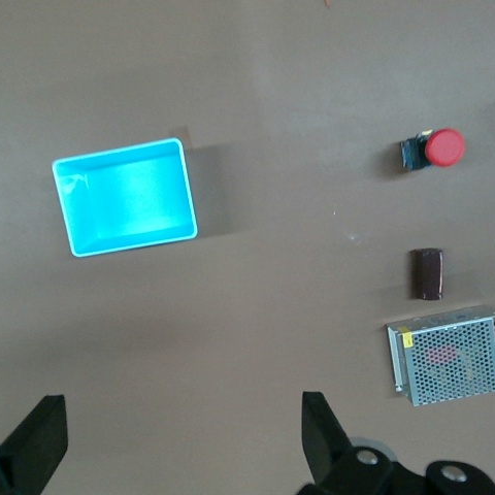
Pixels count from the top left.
What's the range from the camera to the red button at (446, 144)?

41.3 cm.

How far should the hand move laterally to line up with the red button at (446, 144)?

25.4 cm to the right, roughly.

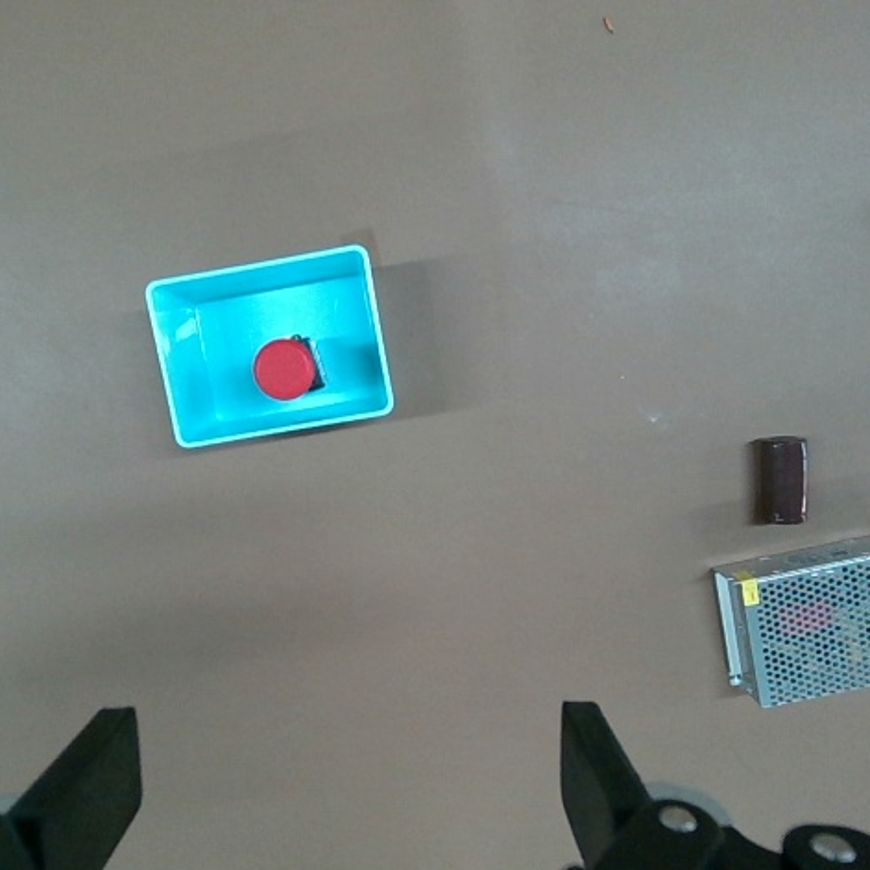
What's the range from the camera to the red button at (285, 364)?

45.0 cm.

How far should the hand move laterally to line up with the red button at (285, 364)?

6.2 cm to the left, roughly.

